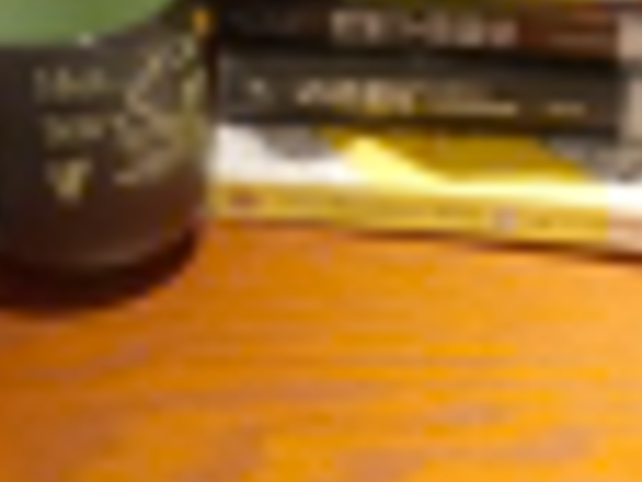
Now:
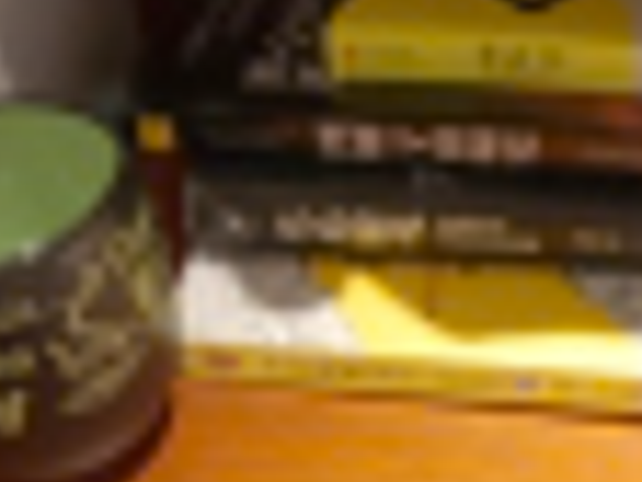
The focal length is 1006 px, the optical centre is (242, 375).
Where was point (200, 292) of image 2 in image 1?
[226, 144]
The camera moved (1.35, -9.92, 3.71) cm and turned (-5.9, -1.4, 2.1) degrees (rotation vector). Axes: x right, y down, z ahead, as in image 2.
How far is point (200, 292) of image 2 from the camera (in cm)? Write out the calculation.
In image 1: (226, 144)
Lens distortion: small
Corrected for the turn = (226, 144) rotated by (5.9, 1.4, -2.1) degrees = (240, 32)
Shift in y = 32 - 292 = -260 px
Pixels from centre = 32 - 375 = -343 px
Depth = (focal length * move down - pixels from centre * move ahead) / shift = (1006 * (-9.92) - (-343) * 3.71) / (-260) = (-9979.52 - (-1272.53)) / (-260) = -8706.99 / (-260) = 33.5 cm
